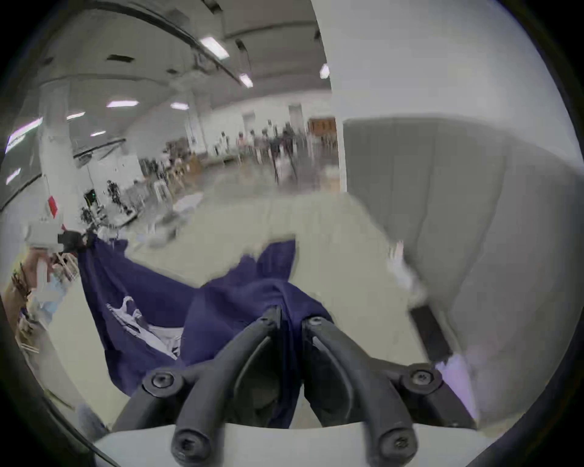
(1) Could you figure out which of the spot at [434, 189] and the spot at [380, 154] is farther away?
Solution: Looks like the spot at [380, 154].
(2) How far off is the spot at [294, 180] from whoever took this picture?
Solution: Roughly 117.4 inches from the viewpoint.
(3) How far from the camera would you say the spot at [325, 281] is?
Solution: Estimated at 16.8 inches.
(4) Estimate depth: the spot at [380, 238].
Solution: Its depth is about 20.8 inches.
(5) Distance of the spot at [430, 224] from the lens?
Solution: The camera is 12.0 inches from the spot at [430, 224].
